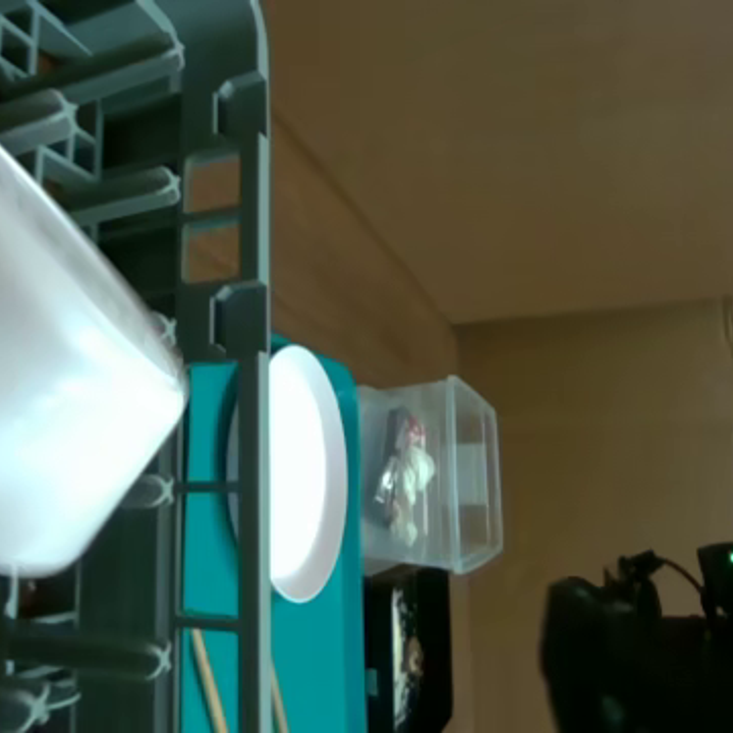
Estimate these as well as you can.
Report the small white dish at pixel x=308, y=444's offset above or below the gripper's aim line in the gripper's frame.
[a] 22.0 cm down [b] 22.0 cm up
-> [a]
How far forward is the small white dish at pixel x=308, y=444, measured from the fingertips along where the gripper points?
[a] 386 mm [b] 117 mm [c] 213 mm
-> [a]
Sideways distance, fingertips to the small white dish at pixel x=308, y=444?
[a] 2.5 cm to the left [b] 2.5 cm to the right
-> [b]
